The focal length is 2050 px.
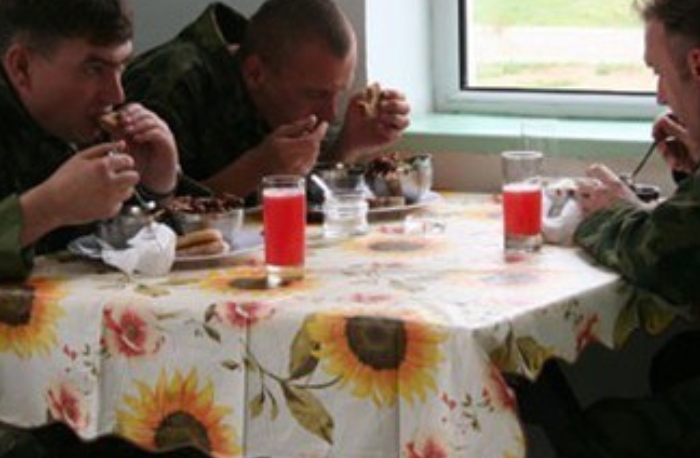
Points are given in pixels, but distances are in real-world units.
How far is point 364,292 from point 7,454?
599mm

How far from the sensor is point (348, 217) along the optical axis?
342 centimetres

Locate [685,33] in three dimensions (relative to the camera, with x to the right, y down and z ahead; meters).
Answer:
(0.52, -0.30, 3.14)

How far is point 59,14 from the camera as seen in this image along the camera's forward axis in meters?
3.23

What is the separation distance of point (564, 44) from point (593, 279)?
1.18 meters

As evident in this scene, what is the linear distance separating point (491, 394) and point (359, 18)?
4.87 ft

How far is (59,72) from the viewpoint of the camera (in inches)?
129

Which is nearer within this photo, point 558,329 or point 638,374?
point 558,329

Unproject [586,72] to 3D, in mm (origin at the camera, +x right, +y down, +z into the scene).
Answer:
(472, -312, 4077)

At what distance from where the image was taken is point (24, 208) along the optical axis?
3.01 meters

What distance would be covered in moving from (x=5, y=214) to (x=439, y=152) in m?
1.16

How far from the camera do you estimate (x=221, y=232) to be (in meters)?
3.23

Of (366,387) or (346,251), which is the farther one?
(346,251)

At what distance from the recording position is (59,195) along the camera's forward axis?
3.00 meters

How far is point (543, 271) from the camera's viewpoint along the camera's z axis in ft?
10.0

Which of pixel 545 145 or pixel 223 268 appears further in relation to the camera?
pixel 545 145

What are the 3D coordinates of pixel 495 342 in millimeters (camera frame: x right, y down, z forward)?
(190, 148, 2678)

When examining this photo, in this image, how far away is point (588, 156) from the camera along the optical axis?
3.77 metres

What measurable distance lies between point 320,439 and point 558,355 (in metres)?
0.35

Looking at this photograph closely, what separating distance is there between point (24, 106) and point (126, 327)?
58 cm

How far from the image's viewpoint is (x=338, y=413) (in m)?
2.76
